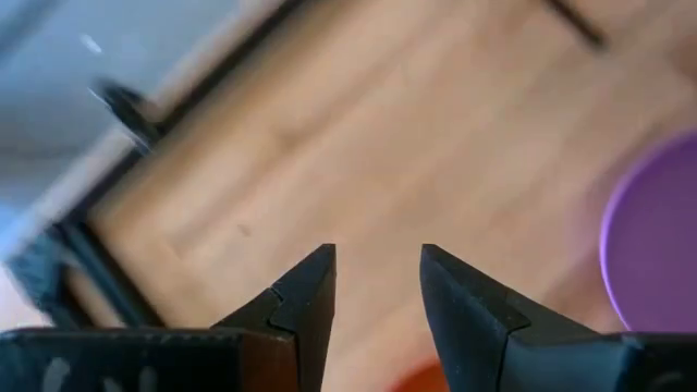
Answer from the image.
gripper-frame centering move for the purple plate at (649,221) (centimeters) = right: 22.4 / down: 5.5
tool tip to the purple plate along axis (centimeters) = 15.6
